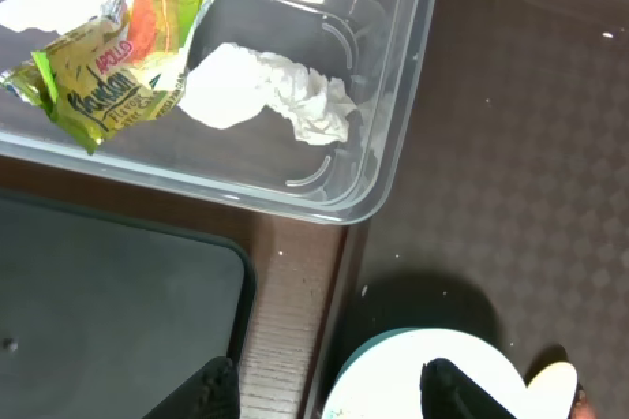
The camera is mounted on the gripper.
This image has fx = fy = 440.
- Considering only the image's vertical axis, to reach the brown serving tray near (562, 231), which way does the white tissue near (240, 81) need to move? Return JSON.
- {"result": "down"}
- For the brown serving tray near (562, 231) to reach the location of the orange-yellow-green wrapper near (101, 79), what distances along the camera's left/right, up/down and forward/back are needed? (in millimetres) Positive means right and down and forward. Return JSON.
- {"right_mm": -265, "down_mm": -73, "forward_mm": -86}
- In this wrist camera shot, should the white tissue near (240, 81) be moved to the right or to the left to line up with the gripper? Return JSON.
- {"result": "right"}
